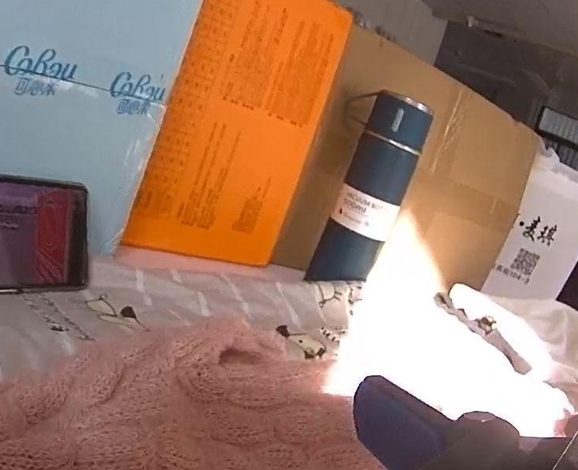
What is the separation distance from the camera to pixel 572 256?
3.112ft

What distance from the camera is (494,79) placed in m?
6.29

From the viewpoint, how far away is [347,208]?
0.59 m

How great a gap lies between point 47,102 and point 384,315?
1.195 ft

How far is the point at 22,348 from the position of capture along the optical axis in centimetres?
25.6

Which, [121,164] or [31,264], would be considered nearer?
[31,264]

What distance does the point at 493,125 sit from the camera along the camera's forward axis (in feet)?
2.46

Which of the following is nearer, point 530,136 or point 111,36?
point 111,36

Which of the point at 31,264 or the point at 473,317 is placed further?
the point at 473,317

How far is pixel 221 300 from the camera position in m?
0.45

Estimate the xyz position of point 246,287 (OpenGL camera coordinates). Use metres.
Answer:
(-0.035, -0.044, -0.482)

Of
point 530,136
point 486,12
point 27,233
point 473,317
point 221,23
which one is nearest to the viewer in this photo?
point 27,233

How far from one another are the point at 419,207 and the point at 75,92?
0.48 m

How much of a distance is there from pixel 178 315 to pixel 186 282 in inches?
2.81

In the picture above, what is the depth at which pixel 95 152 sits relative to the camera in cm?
39.0

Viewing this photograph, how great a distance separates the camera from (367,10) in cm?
548.2

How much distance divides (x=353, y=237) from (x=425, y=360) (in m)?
0.16

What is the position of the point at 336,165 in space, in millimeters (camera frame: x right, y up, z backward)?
(51, 73, -614)

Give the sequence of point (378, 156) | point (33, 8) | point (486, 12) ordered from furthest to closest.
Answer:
point (486, 12) → point (378, 156) → point (33, 8)

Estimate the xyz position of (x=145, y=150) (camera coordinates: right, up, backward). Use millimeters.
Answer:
(-108, 65, -431)

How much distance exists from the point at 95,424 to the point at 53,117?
22.7 cm

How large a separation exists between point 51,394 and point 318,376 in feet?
0.41

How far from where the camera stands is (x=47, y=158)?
35.9 centimetres
